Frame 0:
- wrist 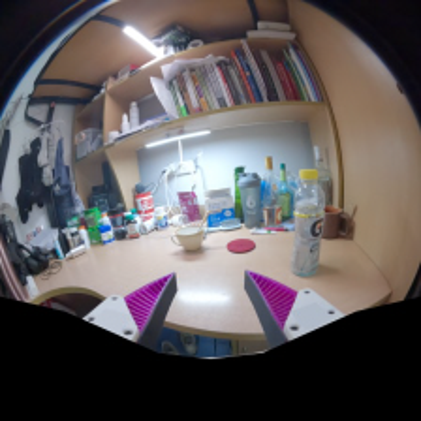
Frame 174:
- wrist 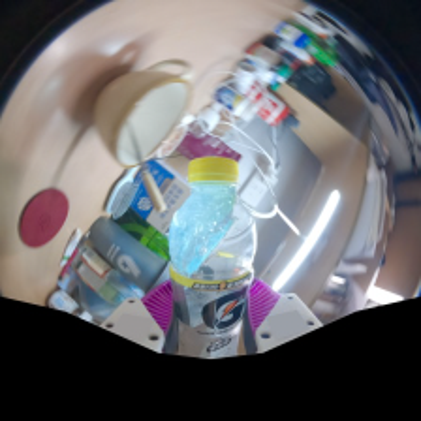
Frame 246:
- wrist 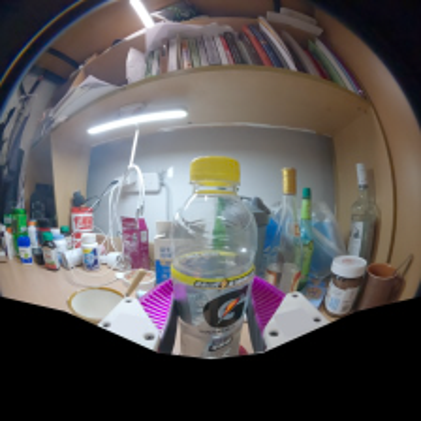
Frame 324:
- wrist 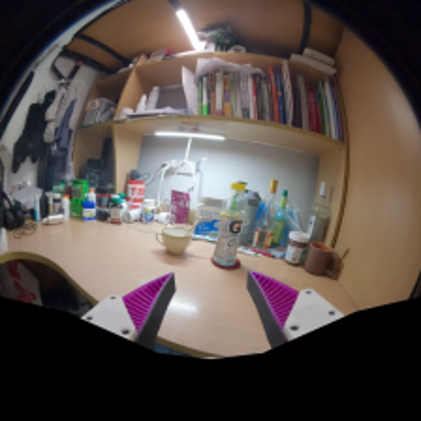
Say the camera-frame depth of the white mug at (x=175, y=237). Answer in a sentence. It's about 46.3 centimetres away.
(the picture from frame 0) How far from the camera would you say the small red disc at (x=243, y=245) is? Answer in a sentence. It's roughly 52.3 centimetres from the lens.
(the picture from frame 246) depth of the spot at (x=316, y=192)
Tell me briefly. Looks like 54.4 centimetres.
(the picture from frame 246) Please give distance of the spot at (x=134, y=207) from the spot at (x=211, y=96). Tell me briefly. Looks like 53.5 centimetres.
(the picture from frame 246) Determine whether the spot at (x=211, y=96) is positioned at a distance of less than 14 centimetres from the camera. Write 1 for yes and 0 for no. 0
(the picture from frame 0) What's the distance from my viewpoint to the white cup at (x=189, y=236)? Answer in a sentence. I'd say 50.8 centimetres.
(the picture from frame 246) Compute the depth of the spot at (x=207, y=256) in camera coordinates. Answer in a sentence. Its depth is about 8.9 centimetres.
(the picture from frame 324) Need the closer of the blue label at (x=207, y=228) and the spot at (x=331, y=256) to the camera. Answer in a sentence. It looks like the spot at (x=331, y=256) is nearer.
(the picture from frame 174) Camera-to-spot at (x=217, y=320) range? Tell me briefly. Around 8.8 centimetres.
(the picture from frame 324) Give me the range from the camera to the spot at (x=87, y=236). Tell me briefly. Estimated at 44.2 centimetres.
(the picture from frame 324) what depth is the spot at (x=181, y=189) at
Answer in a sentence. I'd estimate 97.3 centimetres.
